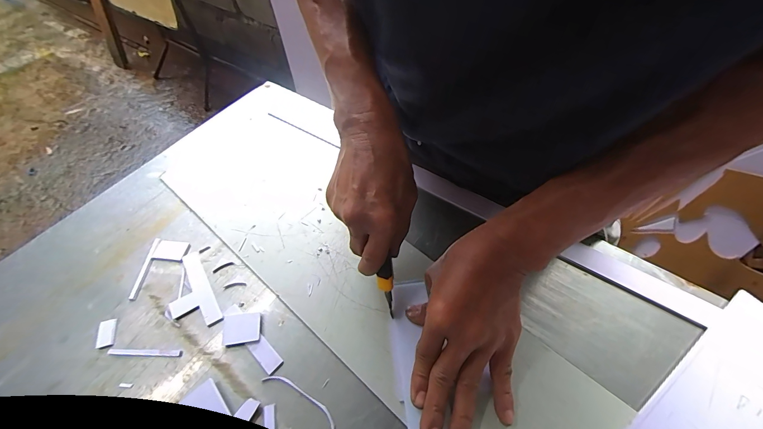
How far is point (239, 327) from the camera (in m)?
0.330
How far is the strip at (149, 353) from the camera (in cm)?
32.3
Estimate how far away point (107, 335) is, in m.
0.335
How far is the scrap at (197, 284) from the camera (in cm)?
35.9
